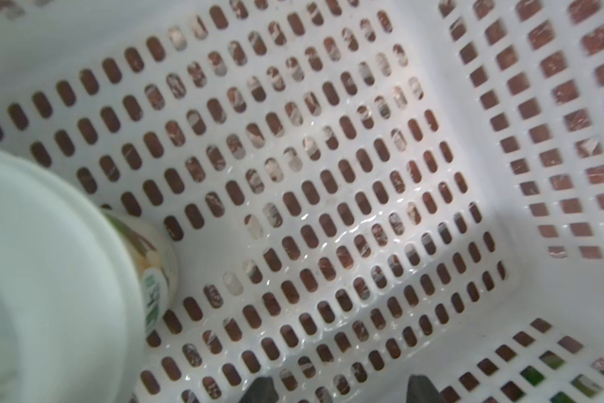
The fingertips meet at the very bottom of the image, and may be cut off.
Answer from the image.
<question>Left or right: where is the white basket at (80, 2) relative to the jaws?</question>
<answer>left</answer>
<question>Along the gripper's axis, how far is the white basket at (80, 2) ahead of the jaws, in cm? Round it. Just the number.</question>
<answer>7</answer>
